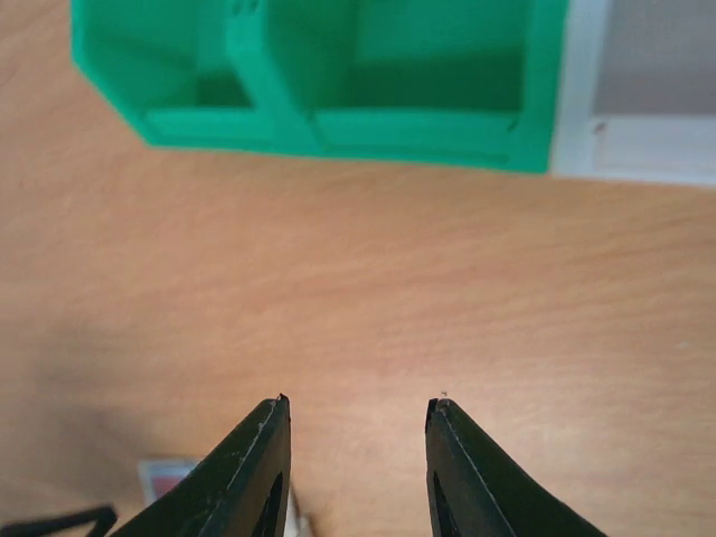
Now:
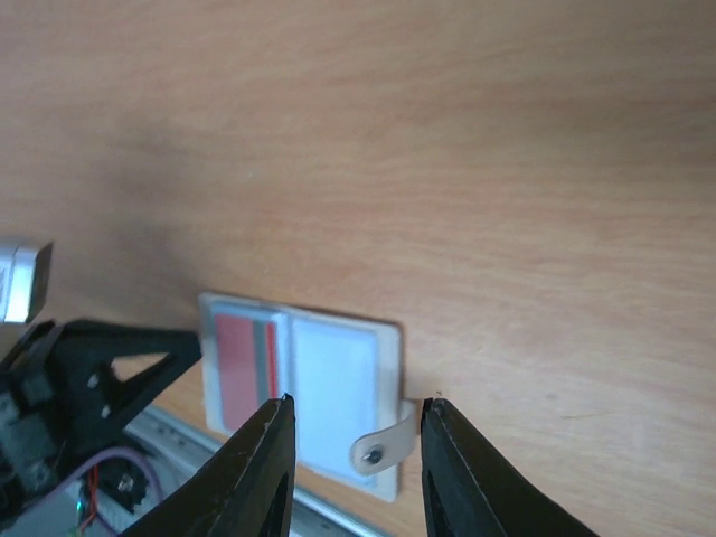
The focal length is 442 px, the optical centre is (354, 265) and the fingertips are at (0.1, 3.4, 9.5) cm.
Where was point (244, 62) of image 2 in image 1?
[135, 278]
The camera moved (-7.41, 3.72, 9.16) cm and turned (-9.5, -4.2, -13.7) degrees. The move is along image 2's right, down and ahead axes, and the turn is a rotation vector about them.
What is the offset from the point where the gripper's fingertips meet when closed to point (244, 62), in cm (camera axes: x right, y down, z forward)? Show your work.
In image 1: (135, 278)
Lens distortion: small
Corrected for the turn = (135, 278) rotated by (9.5, 4.2, 13.7) degrees = (182, 158)
Parallax in y = 158 − 62 = 96 px
Pixels from centre = 158 − 265 = -107 px
Depth = (focal length × move down − pixels from centre × move ahead) / parallax = (442 × 3.72 − (-107) × 9.16) / 96 = (1644.24 − (-980.12)) / 96 = 2624.36 / 96 = 27.3 cm
Right of the camera ≈ -6.9 cm
Down from the camera ≈ -12.7 cm
Offset = (right, down, depth) − fingertips = (-6.9, -12.7, 27.3) − (0.1, 3.4, 9.5) = (-7.0, -16.1, 17.8) cm
Between the fingers? no
